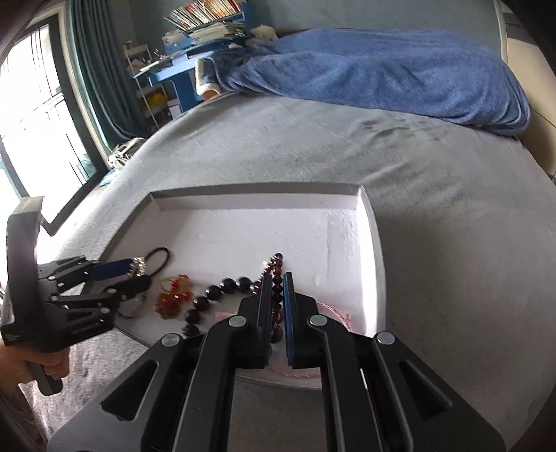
Q: Depth-wise, how much farther is point (351,53) than point (285,267) in mm? Just the number.
A: 414
Q: Distance of point (425,217) from the lens in mm? Just the number.
A: 215
Q: Given point (342,308) and point (337,144), return the one closer to the camera.
A: point (342,308)
